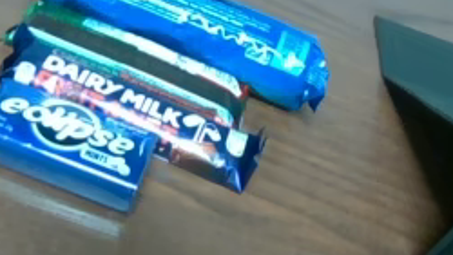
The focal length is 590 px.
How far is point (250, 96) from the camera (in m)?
0.356
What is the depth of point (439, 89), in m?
0.416
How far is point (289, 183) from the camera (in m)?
0.317
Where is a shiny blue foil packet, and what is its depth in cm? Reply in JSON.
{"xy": [149, 2], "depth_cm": 32.4}
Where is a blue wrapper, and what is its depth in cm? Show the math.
Position in the image: (40, 134)
Edges: (46, 182), (76, 103)
Span in the image = sqrt((76 - 46)^2 + (182 - 103)^2) = 85 px
Actual span: about 4.1 cm
Depth = focal length * actual span / span in the image = 590 * 4.1 / 85 = 28.5 cm
